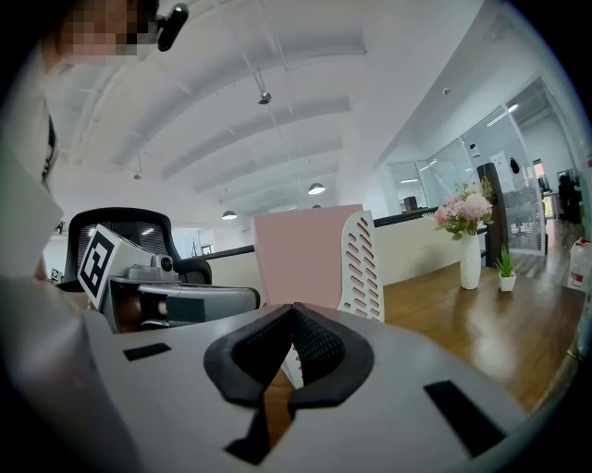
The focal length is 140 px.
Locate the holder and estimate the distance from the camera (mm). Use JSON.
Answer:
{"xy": [363, 263], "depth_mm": 260}

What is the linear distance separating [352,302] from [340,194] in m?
5.470

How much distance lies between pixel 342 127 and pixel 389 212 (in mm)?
2291

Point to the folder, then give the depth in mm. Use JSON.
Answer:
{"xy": [301, 250], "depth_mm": 222}

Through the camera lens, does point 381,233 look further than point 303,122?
No

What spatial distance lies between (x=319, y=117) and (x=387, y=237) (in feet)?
10.618

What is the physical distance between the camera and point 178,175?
126.94 inches

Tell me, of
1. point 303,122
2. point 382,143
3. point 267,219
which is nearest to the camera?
point 267,219

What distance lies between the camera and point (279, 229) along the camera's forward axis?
0.214m

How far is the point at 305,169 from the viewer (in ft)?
14.085

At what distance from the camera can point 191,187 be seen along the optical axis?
3.928 metres

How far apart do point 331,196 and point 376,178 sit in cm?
314.9

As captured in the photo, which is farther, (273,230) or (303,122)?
(303,122)

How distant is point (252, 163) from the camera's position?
3617mm

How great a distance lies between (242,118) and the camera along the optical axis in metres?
2.220

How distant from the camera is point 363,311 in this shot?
0.247 meters

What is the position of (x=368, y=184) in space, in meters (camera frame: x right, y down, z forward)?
(1.708, -1.191, 2.954)

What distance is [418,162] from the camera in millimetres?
2570

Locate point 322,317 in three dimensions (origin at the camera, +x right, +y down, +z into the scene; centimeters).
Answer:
(1.8, 5.5, 8.4)
